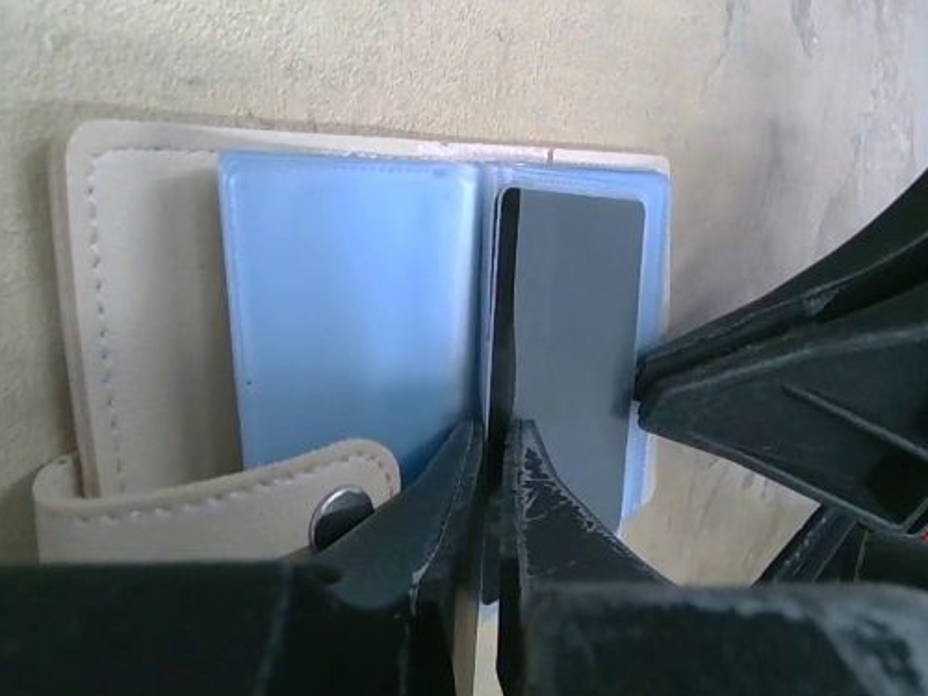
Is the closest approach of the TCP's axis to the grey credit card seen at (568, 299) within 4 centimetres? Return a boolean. true
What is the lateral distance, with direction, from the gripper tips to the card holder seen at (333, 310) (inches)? Something like 0.9 inches to the left.
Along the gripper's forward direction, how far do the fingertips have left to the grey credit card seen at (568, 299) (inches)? Something like 1.1 inches.
